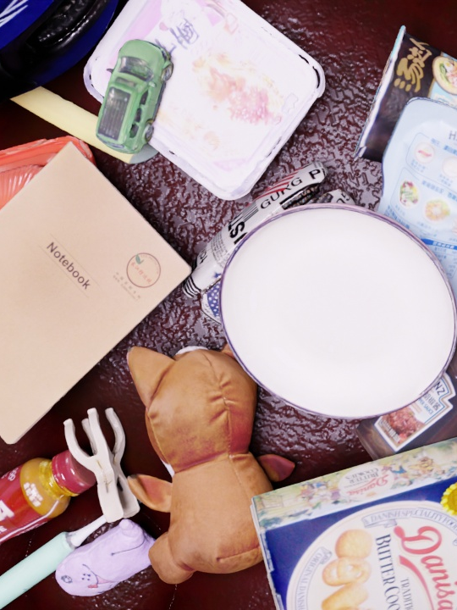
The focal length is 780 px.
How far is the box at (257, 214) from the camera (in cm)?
66.7
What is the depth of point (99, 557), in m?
0.688
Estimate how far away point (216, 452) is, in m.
0.599
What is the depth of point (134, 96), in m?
0.601
